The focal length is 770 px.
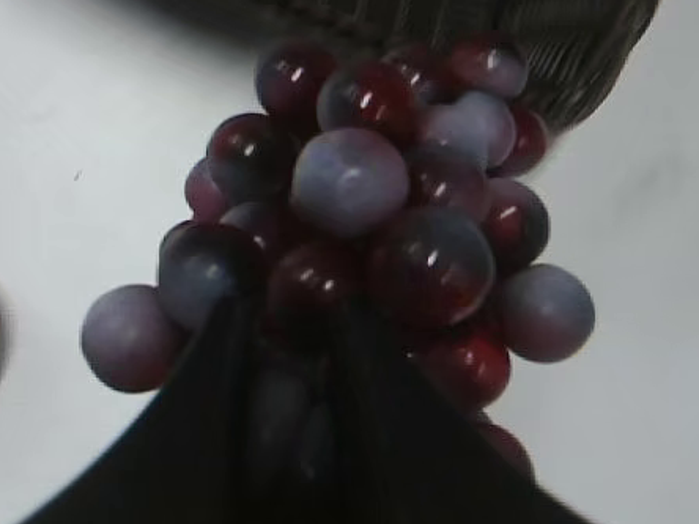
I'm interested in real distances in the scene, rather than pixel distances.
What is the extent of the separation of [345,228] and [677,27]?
0.41 meters

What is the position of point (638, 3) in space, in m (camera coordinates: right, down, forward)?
(0.117, -0.105, 0.316)

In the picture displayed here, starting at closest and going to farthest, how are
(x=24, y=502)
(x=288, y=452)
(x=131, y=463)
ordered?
1. (x=131, y=463)
2. (x=288, y=452)
3. (x=24, y=502)

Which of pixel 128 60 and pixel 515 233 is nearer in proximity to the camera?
pixel 515 233

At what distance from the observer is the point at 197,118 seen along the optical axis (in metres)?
0.42

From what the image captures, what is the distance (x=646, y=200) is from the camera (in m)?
0.45

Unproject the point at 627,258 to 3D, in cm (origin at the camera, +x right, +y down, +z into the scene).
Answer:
(15.5, -0.2, 44.5)

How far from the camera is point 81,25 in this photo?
412 millimetres

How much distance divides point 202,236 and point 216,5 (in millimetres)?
328

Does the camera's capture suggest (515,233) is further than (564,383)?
No

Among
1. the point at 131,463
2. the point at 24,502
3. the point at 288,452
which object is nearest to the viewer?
the point at 131,463

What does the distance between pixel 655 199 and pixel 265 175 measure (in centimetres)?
35.8

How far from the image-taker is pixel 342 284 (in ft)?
0.41

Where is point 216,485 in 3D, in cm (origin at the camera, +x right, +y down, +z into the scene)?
(-1.3, 2.1, 7.5)

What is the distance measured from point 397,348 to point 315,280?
0.084 feet

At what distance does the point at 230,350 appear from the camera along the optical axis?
0.328ft

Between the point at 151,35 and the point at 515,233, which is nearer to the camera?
the point at 515,233

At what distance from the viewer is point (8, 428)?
0.39 meters

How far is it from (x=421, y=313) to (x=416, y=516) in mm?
56

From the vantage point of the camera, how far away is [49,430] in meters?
0.40

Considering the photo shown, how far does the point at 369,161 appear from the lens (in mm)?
124

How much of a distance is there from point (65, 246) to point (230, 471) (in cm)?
34.5

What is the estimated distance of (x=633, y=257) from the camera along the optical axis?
44.5 centimetres
